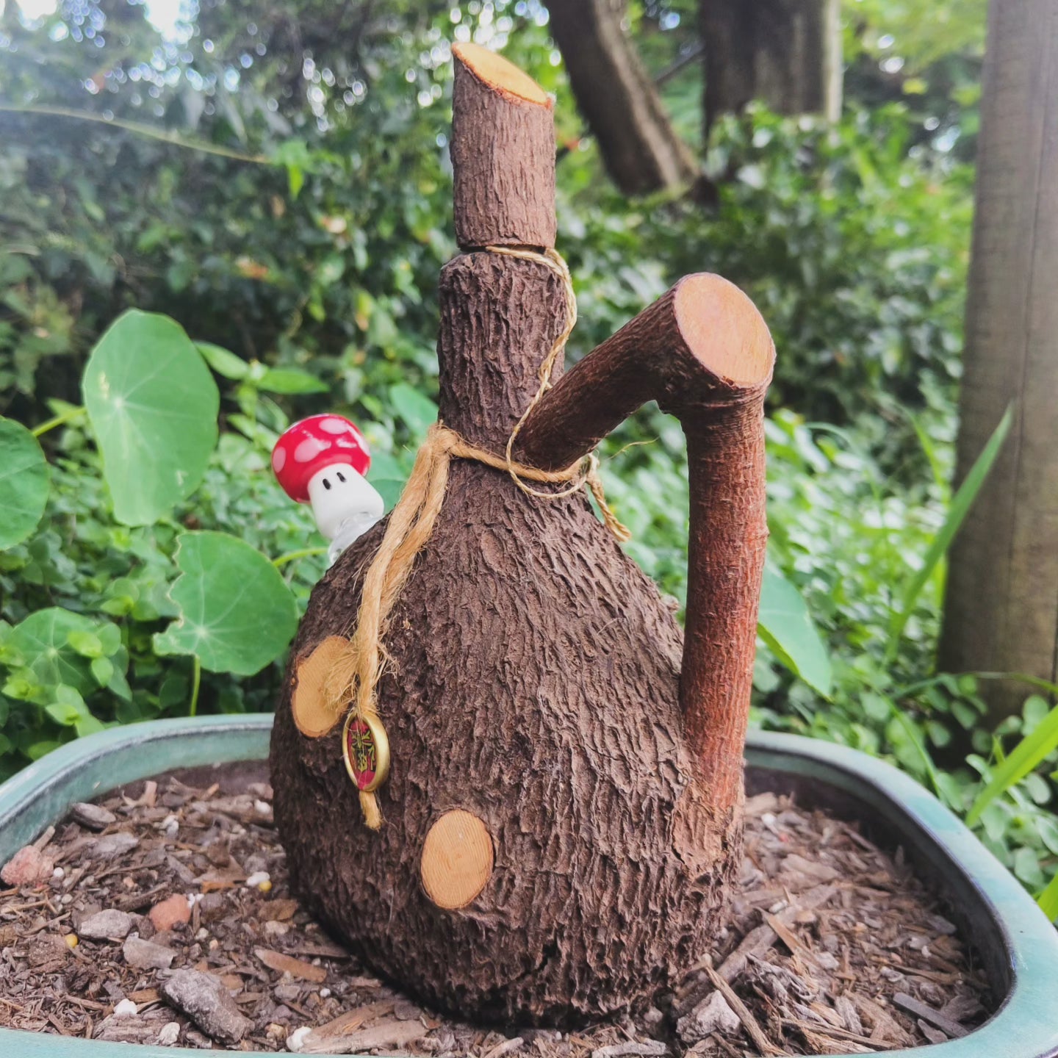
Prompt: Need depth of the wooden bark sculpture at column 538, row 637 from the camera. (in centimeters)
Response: Approximately 37.1 centimeters

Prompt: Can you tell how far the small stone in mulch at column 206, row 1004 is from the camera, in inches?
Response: Approximately 14.3 inches

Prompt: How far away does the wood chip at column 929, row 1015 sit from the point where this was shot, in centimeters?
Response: Approximately 38.5 centimeters

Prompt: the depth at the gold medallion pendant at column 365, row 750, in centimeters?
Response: Approximately 37.1 centimeters

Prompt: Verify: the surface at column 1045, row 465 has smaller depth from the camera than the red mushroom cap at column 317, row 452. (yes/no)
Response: No

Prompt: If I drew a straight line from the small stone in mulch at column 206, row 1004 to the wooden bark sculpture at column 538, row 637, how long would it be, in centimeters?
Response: Approximately 13.8 centimeters

